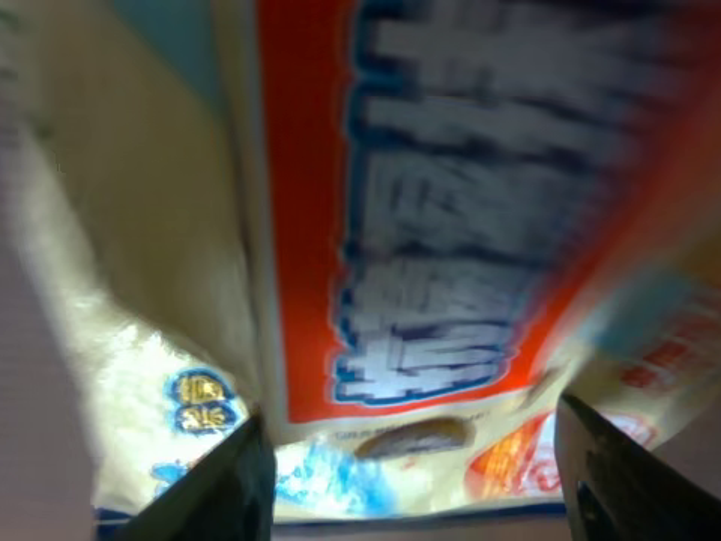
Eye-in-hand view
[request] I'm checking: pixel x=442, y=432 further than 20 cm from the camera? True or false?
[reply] false
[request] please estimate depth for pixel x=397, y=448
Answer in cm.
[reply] 13.6
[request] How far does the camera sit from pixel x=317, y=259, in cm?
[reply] 9.8
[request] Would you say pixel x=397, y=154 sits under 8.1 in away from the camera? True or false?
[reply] true
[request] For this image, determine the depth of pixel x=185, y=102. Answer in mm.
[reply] 80
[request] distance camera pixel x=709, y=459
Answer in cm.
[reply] 15.1
